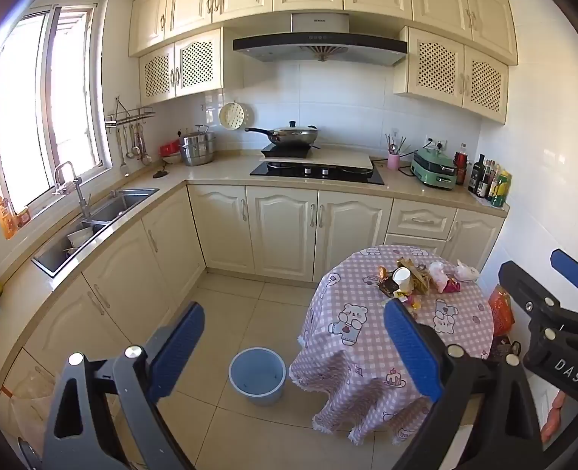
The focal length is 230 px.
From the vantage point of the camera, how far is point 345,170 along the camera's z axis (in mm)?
1290

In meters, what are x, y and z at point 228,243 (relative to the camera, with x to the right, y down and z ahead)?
(-0.408, 0.059, 1.532)

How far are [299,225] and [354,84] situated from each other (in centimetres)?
104.7

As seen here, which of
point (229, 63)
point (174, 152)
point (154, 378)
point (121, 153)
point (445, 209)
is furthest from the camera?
point (174, 152)

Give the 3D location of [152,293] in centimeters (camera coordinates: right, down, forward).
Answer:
(-74.9, 31.6, 108.4)

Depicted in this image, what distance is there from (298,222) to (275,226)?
0.146m

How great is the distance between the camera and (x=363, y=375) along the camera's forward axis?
0.453 m

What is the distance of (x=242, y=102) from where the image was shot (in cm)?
152.7

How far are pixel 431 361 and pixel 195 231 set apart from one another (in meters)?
1.595

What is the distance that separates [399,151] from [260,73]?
3.783 feet

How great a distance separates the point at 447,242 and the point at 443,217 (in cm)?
18.0

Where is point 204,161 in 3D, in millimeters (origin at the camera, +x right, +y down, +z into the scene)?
(-625, -547, 1584)

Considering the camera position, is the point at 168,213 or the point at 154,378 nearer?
the point at 154,378

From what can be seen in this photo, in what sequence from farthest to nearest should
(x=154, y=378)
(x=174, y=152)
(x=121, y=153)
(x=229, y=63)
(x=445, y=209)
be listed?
(x=174, y=152), (x=121, y=153), (x=229, y=63), (x=445, y=209), (x=154, y=378)

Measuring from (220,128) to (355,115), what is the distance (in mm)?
1038

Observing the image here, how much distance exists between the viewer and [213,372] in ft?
3.481

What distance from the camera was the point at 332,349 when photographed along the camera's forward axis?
537 mm

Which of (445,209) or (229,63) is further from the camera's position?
(229,63)

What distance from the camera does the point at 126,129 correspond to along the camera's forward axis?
1264mm

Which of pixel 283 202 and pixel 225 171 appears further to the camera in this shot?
pixel 225 171

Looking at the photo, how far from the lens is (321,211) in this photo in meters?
1.259

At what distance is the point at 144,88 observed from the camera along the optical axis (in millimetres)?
1260

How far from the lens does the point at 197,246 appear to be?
1554mm
